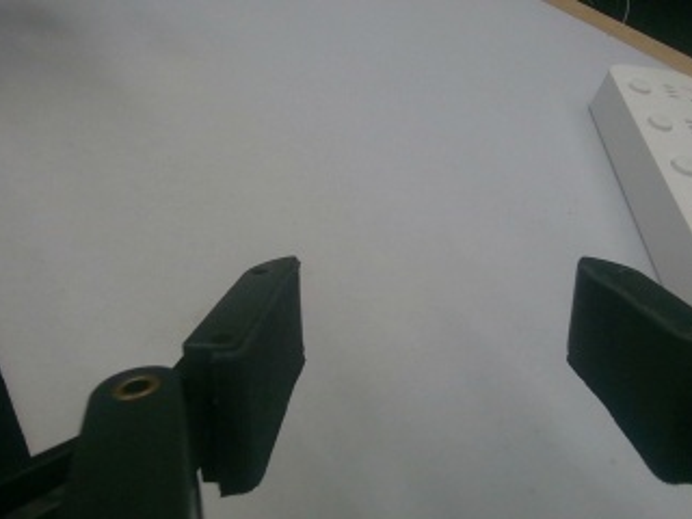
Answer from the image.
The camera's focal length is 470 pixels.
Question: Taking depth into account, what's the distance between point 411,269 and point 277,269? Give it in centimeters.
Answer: Somewhere around 13.4 cm.

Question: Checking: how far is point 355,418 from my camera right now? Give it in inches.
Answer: The camera is 6.9 in from point 355,418.

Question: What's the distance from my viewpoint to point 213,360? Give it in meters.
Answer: It's 0.070 m away.

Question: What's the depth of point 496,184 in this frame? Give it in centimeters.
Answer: The camera is 26.8 cm from point 496,184.

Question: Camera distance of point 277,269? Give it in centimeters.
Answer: Roughly 9.6 cm from the viewpoint.

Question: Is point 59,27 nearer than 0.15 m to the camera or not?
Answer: No.

